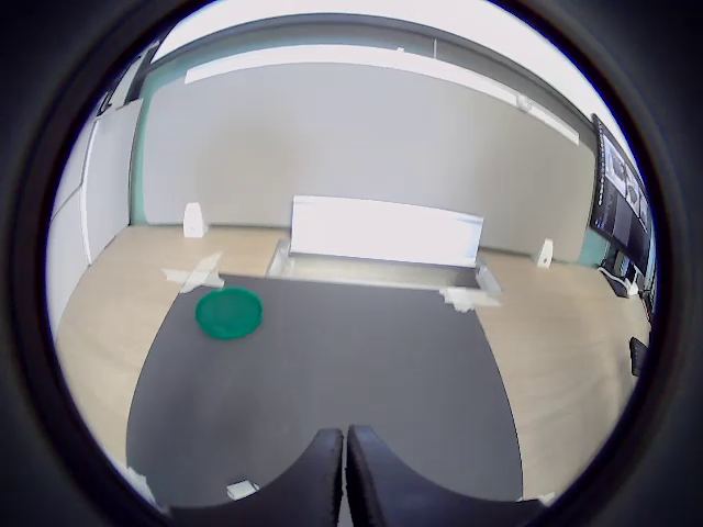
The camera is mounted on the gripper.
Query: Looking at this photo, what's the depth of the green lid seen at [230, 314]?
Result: About 32.9 cm.
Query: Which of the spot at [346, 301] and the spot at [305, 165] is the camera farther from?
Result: The spot at [305, 165].
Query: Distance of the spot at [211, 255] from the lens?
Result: About 43.8 cm.
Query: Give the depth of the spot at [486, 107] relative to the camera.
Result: About 38.1 cm.
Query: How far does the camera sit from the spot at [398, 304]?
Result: About 38.1 cm.
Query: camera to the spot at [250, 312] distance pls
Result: About 33.6 cm.
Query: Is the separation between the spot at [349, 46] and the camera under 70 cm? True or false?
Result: True.
